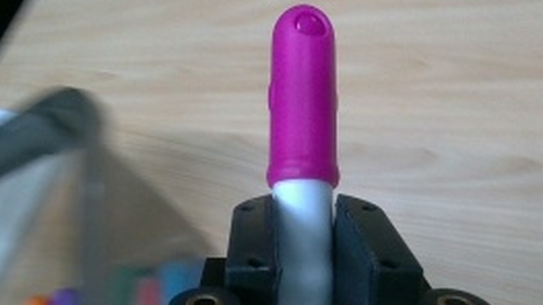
Set the gripper width for the magenta-capped marker located at (304, 44): how wide is it, in inches? Answer in JSON.
=> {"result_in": 0.6}
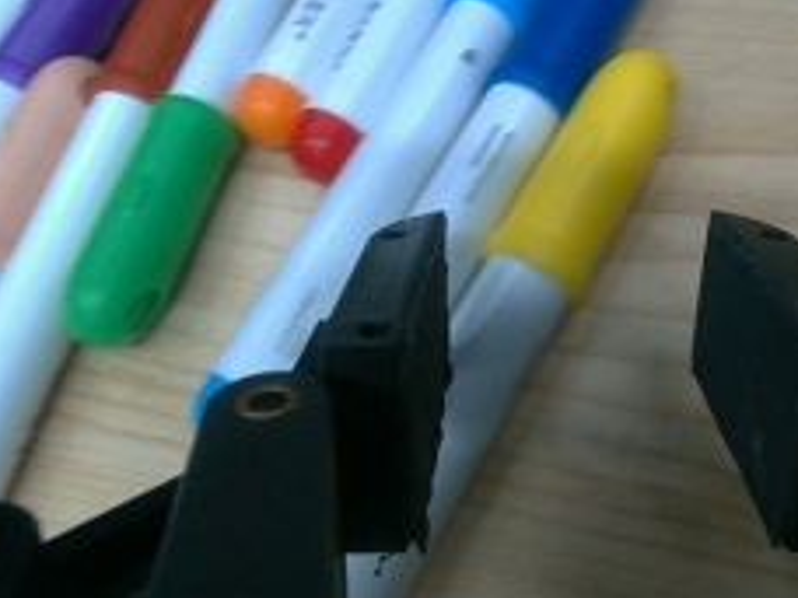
Set the gripper width for the yellow cap located at (565, 218): how wide is it, in inches? Answer in JSON.
=> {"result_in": 0.6}
